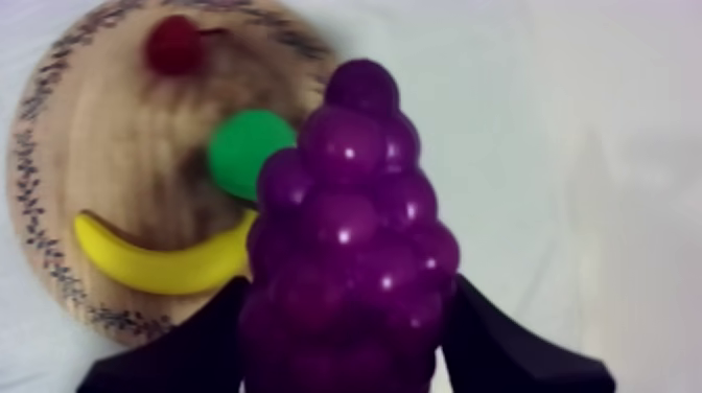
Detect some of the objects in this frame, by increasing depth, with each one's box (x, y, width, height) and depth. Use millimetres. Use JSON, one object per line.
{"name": "red cherry", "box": [145, 15, 59, 61], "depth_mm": 249}
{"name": "green round fruit", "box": [208, 110, 88, 92], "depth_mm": 263}
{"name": "round wooden board", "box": [7, 0, 328, 346], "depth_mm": 264}
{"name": "yellow banana", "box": [74, 210, 183, 85], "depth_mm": 280}

